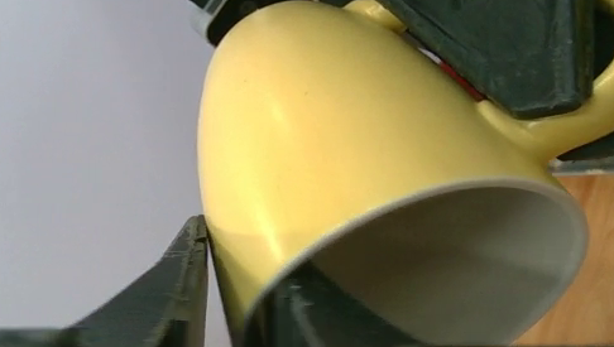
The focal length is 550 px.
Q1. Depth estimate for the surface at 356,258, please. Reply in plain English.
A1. The distance from the camera to the surface at 356,258 is 6 in.

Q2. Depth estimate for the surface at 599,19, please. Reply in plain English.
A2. The distance from the camera to the surface at 599,19 is 5 in.

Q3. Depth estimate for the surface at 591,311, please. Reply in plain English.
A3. The distance from the camera to the surface at 591,311 is 15 in.

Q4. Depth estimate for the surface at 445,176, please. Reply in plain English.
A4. The distance from the camera to the surface at 445,176 is 4 in.

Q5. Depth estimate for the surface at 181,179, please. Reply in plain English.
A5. The distance from the camera to the surface at 181,179 is 19 in.

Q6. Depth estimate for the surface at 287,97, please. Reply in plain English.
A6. The distance from the camera to the surface at 287,97 is 5 in.

